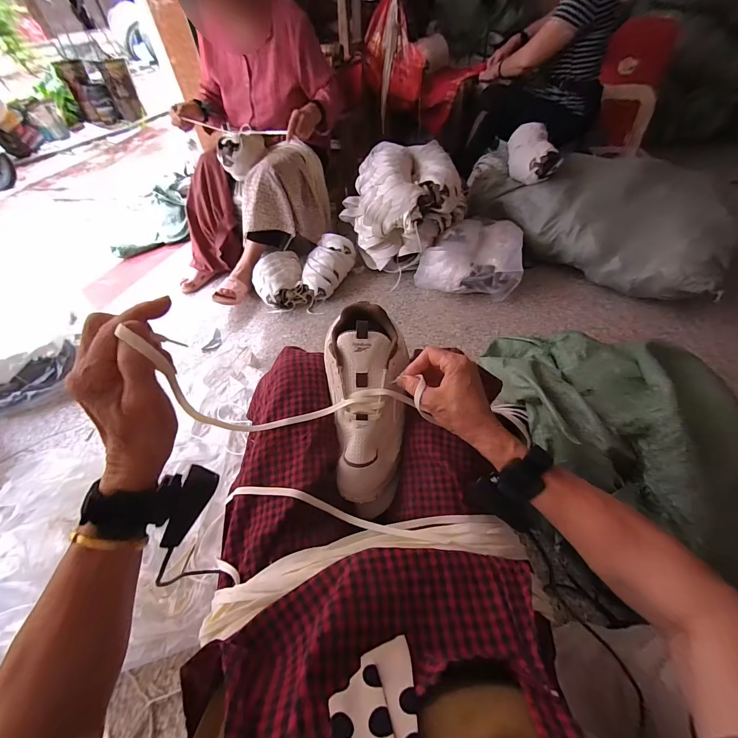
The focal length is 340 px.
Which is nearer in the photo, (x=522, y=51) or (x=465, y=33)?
(x=522, y=51)

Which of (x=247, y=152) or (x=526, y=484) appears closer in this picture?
(x=526, y=484)

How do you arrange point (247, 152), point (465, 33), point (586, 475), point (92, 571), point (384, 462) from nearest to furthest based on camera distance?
point (92, 571) < point (384, 462) < point (586, 475) < point (247, 152) < point (465, 33)

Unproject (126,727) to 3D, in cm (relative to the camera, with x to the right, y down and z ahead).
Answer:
(-40.9, 60.5, 56.5)

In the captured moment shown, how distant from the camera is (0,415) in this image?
1.01 metres

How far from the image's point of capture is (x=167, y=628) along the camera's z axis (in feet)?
2.05

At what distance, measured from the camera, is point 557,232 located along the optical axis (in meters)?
1.18

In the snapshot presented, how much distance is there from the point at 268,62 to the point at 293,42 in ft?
0.35

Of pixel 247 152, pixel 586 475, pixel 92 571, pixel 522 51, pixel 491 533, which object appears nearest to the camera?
pixel 92 571

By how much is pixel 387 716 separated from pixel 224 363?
1.04 meters

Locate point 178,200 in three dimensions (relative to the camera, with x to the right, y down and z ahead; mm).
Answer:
(-933, -824, 1641)

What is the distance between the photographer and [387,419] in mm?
457

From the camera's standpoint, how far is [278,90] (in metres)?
1.16

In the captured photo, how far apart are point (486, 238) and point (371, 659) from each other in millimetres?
1317

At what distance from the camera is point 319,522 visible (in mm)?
392

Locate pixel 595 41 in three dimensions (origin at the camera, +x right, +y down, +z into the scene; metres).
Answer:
(0.849, -1.227, 1.257)

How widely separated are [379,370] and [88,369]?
0.970ft

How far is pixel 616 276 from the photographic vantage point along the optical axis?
112.1 centimetres

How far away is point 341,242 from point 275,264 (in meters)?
0.27

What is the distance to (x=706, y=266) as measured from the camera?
955 mm

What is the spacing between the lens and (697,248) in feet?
3.19

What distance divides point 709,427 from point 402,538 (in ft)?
2.43

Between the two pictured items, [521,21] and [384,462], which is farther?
[521,21]
